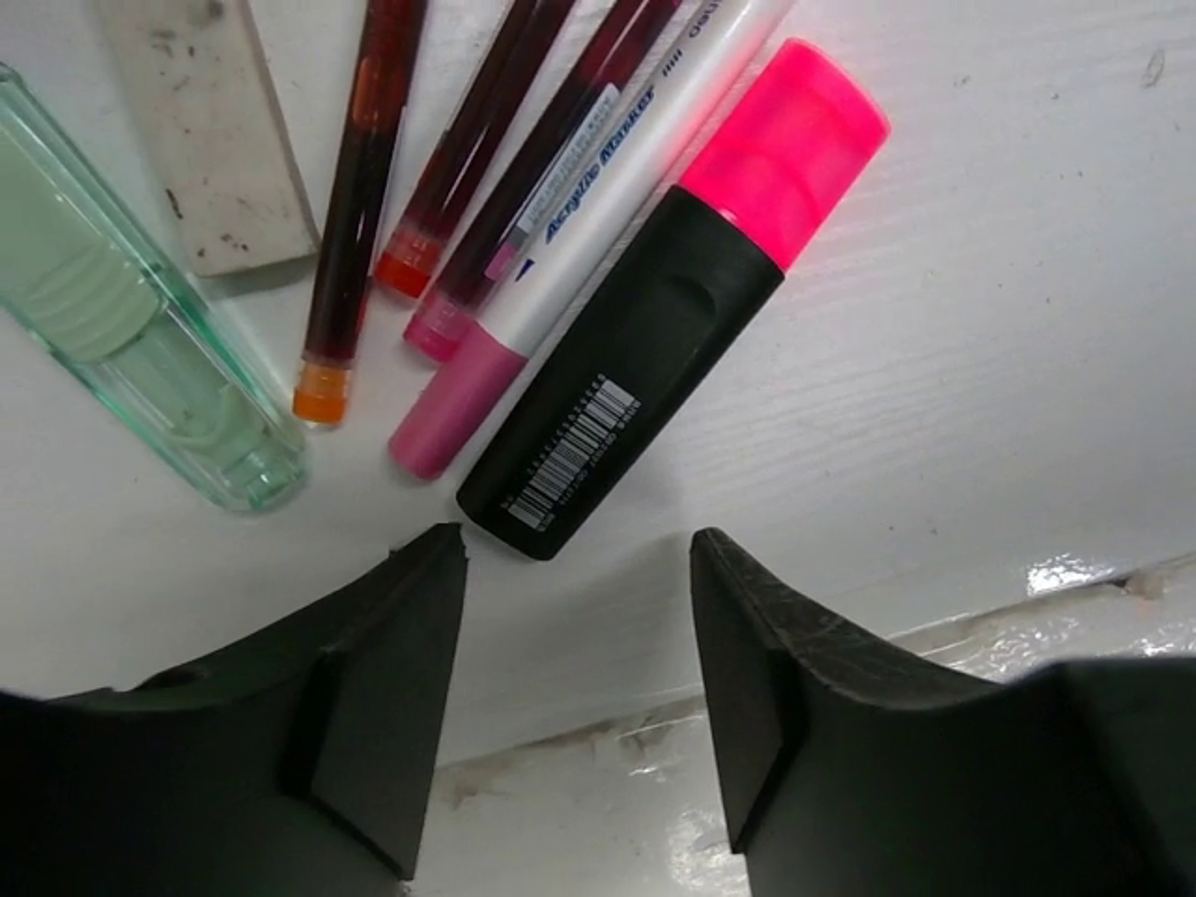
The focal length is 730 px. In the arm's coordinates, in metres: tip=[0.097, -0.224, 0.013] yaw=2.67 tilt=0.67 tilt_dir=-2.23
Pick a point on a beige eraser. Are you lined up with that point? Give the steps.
Beige eraser: pixel (189, 55)
Going straight down, the gripper lands at: (574, 538)
Offset right in the image ≈ -0.062 m
Offset up in the image ≈ 0.087 m
Image right, in the arm's axes = (cos(yaw), sin(yaw)) = (cos(2.67), sin(2.67)) = (-0.891, 0.454)
Image up, in the arm's axes = (-sin(yaw), cos(yaw)) = (-0.454, -0.891)
Move = offset right × image right + offset up × image up = -0.062 × (-0.891, 0.454) + 0.087 × (-0.454, -0.891) = (0.016, -0.106) m
New position = tip + move = (0.097, -0.224) + (0.016, -0.106) = (0.113, -0.330) m
Length of the move = √(0.016² + (-0.106)²) = 0.107 m
Lined up (within 0.02 m)? 0.107 ≥ 0.02, so no
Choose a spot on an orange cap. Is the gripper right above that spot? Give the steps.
Orange cap: pixel (322, 393)
Going straight down, the gripper lands at: (574, 538)
Offset right in the image ≈ -0.048 m
Offset up in the image ≈ 0.030 m
Image right, in the arm's axes = (cos(yaw), sin(yaw)) = (cos(2.67), sin(2.67)) = (-0.891, 0.454)
Image up, in the arm's axes = (-sin(yaw), cos(yaw)) = (-0.454, -0.891)
Move = offset right × image right + offset up × image up = -0.048 × (-0.891, 0.454) + 0.030 × (-0.454, -0.891) = (0.029, -0.049) m
New position = tip + move = (0.097, -0.224) + (0.029, -0.049) = (0.126, -0.273) m
Length of the move = √(0.029² + (-0.049)²) = 0.057 m
Lined up (within 0.02 m)? 0.057 ≥ 0.02, so no
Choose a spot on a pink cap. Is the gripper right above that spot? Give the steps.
Pink cap: pixel (804, 131)
Going straight down, the gripper lands at: (574, 538)
Offset right in the image ≈ 0.040 m
Offset up in the image ≈ 0.076 m
Image right, in the arm's axes = (cos(yaw), sin(yaw)) = (cos(2.67), sin(2.67)) = (-0.891, 0.454)
Image up, in the arm's axes = (-sin(yaw), cos(yaw)) = (-0.454, -0.891)
Move = offset right × image right + offset up × image up = 0.040 × (-0.891, 0.454) + 0.076 × (-0.454, -0.891) = (-0.070, -0.050) m
New position = tip + move = (0.097, -0.224) + (-0.070, -0.050) = (0.027, -0.274) m
Length of the move = √((-0.070)² + (-0.050)²) = 0.086 m
Lined up (within 0.02 m)? 0.086 ≥ 0.02, so no
